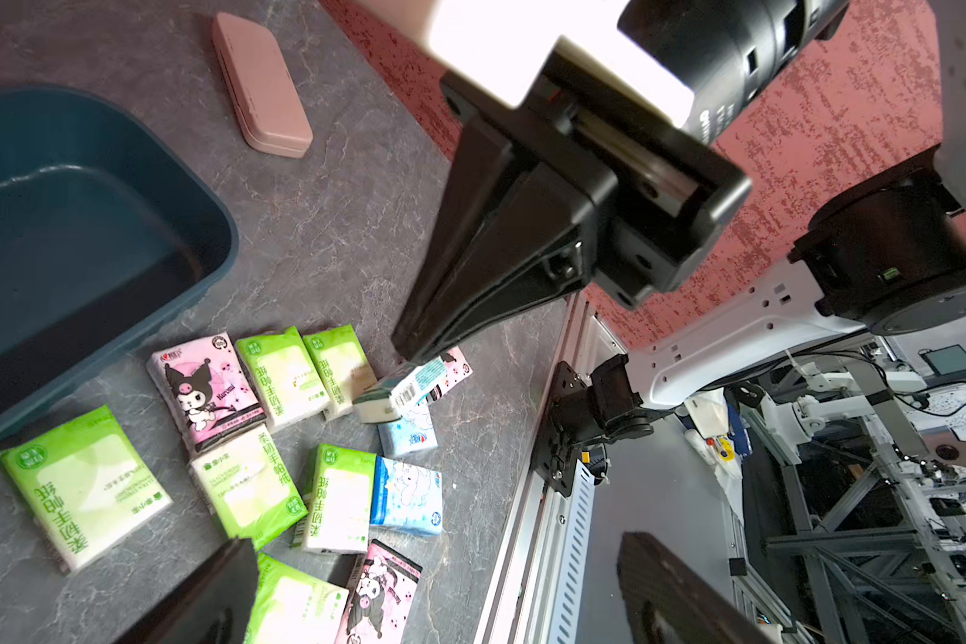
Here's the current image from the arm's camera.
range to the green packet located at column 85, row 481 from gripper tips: 245 millimetres
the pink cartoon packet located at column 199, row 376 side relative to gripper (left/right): Left
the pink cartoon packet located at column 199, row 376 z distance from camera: 285 millimetres
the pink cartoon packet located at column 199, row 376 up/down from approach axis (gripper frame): Down: 68 millimetres
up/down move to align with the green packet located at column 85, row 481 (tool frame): Down: 88 millimetres
